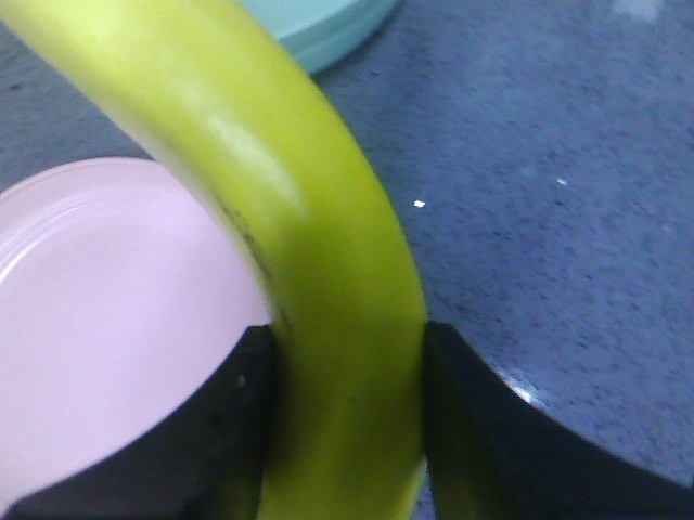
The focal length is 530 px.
The spot at pixel [497, 182] appears at a camera distance of 11 inches.
The spot at pixel [102, 449] sits 10 inches from the camera.
The distance between the lens and the spot at pixel [21, 297] is 11 inches.
